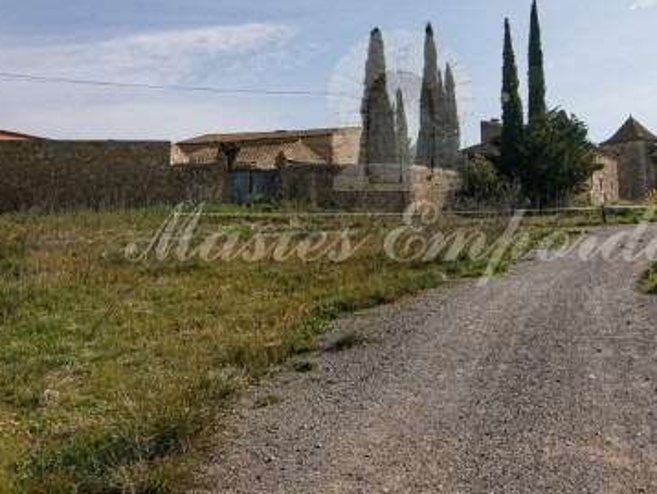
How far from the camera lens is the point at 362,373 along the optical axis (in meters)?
7.31

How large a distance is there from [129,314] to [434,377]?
15.3 feet

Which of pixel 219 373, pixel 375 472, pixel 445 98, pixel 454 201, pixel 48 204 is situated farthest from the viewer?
pixel 445 98

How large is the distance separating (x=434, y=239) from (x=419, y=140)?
74.4ft

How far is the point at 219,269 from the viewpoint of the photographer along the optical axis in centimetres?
1334

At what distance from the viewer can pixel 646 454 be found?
16.0ft

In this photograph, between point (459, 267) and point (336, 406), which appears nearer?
point (336, 406)

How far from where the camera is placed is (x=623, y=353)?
24.4 feet

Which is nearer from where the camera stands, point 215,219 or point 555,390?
point 555,390

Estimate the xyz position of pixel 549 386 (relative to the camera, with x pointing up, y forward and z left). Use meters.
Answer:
(-1.24, 6.45, -1.99)

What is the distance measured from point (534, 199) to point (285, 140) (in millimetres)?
13206

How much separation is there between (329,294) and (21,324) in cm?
414

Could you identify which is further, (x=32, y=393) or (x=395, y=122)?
(x=395, y=122)

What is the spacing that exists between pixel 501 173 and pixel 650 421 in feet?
94.3

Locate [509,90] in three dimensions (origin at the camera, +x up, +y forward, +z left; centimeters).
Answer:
(802, 3564, -933)

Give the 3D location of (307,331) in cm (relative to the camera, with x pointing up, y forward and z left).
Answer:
(-101, 910, 22)

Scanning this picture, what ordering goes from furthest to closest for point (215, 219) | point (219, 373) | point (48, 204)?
point (48, 204), point (215, 219), point (219, 373)

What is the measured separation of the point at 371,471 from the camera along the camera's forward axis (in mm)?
4954

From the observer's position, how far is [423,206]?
23.1 meters

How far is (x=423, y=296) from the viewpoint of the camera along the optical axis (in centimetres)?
1126

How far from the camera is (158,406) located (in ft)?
19.1

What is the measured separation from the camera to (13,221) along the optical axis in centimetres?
1993

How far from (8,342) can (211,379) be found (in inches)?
113
